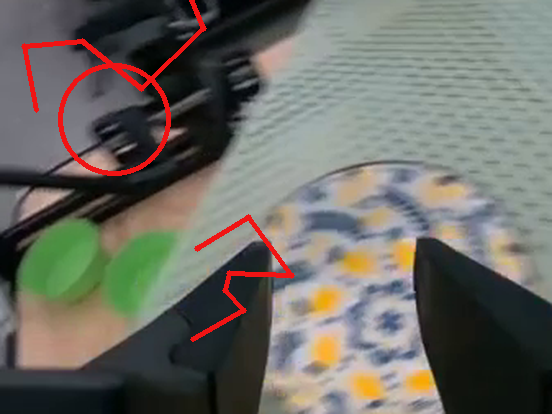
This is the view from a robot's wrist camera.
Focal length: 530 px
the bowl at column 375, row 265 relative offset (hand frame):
3.3 cm right, 8.3 cm down, 13.6 cm forward
